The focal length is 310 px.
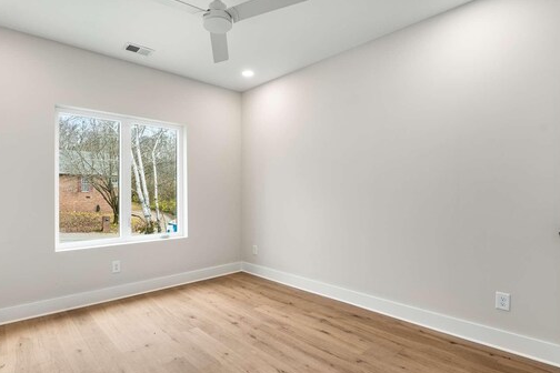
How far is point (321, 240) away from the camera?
3.63 meters

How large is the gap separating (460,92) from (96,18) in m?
3.12

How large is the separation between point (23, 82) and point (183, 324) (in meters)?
2.70

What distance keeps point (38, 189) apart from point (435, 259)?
3.70m

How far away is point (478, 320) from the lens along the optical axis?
256 cm

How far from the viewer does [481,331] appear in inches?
99.8

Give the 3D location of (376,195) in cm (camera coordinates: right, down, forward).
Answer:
(94, 10, 318)

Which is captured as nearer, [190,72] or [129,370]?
[129,370]

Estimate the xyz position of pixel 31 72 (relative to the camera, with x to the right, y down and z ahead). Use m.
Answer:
(-2.36, -1.08, 2.78)

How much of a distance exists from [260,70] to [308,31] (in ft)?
3.28

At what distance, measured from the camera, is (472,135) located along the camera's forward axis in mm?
2635

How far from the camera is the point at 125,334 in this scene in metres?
2.45

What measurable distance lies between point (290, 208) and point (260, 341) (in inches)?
72.1

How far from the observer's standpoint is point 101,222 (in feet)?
10.9

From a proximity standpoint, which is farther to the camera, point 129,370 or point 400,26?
point 400,26

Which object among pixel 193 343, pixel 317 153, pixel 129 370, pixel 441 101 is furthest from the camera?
pixel 317 153

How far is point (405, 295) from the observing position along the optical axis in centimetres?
297

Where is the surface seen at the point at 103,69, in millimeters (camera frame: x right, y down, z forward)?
(-1923, -1271, 3256)

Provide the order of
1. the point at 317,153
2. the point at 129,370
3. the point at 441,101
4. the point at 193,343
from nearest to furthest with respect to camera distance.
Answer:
1. the point at 129,370
2. the point at 193,343
3. the point at 441,101
4. the point at 317,153

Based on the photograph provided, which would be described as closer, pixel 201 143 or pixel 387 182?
pixel 387 182

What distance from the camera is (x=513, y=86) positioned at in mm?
2478

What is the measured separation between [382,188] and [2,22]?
377cm

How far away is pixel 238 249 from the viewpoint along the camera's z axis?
4.57 meters
